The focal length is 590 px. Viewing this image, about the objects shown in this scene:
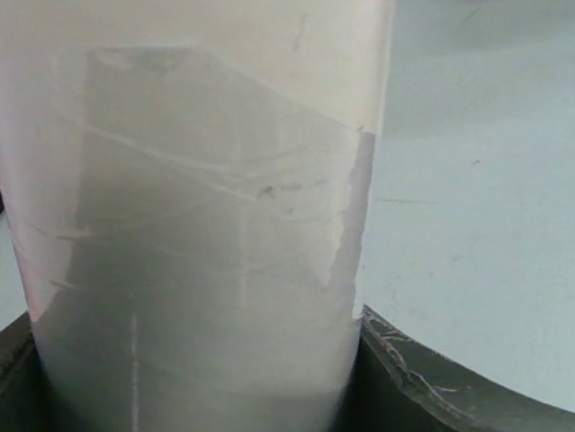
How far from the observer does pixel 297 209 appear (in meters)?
0.07

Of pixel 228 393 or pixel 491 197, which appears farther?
pixel 491 197

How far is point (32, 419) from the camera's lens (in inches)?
3.77

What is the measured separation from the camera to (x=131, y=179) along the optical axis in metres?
0.07

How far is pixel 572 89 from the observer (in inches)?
15.49

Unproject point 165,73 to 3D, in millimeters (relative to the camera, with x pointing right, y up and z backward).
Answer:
(-13, 15, -61)

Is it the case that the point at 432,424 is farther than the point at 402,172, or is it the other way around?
the point at 402,172

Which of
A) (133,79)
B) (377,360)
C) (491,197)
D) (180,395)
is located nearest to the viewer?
(133,79)

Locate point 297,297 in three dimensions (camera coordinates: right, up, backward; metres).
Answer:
(0.001, -0.011, -0.081)

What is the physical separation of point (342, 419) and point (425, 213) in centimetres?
29.0

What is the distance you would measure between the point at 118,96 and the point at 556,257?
0.34 metres

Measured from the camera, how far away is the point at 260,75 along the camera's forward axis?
6.4cm

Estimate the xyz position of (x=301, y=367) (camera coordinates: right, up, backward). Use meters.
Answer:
(0.002, -0.023, -0.089)

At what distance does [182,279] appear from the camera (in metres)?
0.07

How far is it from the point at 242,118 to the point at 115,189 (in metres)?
0.02

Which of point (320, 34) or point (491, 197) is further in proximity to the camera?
point (491, 197)

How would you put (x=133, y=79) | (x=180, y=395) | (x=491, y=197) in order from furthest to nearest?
(x=491, y=197) > (x=180, y=395) > (x=133, y=79)

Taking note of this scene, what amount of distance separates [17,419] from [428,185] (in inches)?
13.27

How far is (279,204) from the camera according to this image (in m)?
0.07

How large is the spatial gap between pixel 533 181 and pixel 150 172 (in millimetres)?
351

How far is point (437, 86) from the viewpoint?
1.389 ft

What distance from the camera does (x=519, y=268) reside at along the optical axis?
35.5 cm
